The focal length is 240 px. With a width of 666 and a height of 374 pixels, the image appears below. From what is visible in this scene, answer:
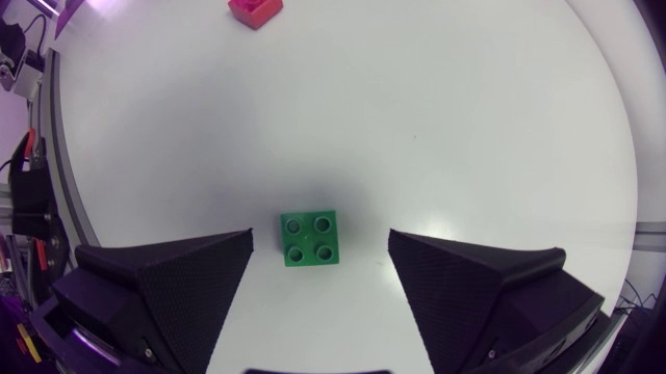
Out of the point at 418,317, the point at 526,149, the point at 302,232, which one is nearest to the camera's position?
the point at 418,317

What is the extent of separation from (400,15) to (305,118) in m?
0.13

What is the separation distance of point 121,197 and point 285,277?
161 mm

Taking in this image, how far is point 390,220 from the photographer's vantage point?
14.8 centimetres

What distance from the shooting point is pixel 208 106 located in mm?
157

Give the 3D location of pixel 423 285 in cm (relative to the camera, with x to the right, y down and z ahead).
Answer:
(3.4, 3.8, 7.0)

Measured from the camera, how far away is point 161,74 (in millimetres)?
161

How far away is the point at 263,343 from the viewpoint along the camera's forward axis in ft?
0.46

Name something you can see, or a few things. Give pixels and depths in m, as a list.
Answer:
- green brick (310, 239): 0.131 m

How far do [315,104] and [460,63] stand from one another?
12.8 centimetres

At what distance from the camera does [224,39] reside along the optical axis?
16.2cm

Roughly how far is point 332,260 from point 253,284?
62 millimetres

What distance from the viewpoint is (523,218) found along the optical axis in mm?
146

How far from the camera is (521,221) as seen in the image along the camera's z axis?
0.480 ft

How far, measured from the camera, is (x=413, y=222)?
148 millimetres

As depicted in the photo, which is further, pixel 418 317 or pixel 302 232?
pixel 302 232

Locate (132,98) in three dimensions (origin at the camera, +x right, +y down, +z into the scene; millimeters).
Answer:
(-179, -72, 160)

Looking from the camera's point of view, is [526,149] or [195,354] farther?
[526,149]
